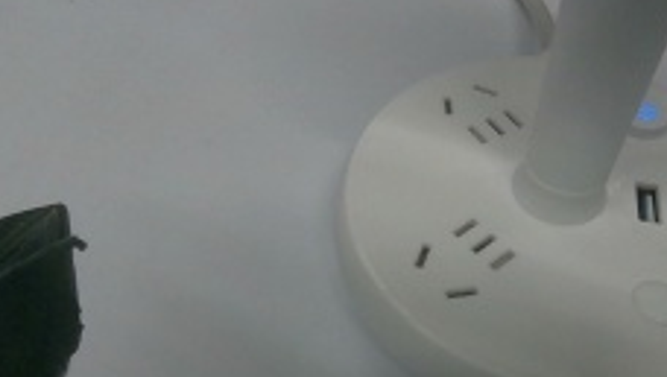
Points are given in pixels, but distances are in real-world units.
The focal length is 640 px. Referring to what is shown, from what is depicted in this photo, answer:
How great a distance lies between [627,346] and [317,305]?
0.273ft

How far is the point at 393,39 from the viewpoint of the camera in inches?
10.49

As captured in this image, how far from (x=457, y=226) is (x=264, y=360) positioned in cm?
6.5

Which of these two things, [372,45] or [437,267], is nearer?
[437,267]

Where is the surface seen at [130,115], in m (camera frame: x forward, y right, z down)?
(0.243, -0.078, -0.028)

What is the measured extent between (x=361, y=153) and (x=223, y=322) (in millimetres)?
64

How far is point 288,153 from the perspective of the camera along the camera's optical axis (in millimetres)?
227

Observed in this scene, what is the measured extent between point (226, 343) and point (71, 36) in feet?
0.555

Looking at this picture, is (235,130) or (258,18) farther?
(258,18)

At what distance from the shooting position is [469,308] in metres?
0.153

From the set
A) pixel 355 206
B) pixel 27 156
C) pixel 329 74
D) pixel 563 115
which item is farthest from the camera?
pixel 329 74

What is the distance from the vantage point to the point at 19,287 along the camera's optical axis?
7.1 cm

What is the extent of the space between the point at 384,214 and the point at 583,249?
0.051 m

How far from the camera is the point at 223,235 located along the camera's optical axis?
20.5 cm

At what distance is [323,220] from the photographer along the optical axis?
0.682 feet

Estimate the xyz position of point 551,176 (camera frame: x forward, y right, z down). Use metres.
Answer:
(0.160, 0.054, -0.003)

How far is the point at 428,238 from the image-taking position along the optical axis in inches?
6.54

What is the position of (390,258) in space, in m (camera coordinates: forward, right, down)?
(0.163, 0.014, 0.018)

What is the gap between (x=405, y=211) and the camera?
0.172m

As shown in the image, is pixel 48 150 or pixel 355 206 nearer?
pixel 355 206

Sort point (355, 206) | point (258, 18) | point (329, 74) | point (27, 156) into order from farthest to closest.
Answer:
1. point (258, 18)
2. point (329, 74)
3. point (27, 156)
4. point (355, 206)

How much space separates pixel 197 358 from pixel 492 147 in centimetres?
10.4

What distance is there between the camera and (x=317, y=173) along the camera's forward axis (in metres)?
0.221
